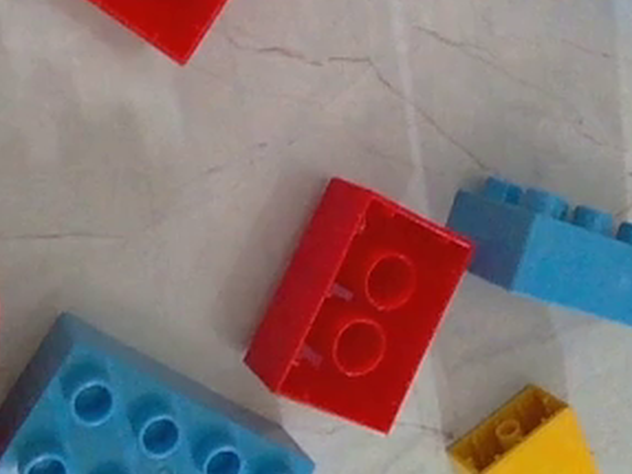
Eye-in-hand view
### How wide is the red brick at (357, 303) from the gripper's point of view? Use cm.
3.6

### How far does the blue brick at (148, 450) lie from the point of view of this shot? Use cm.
17.2

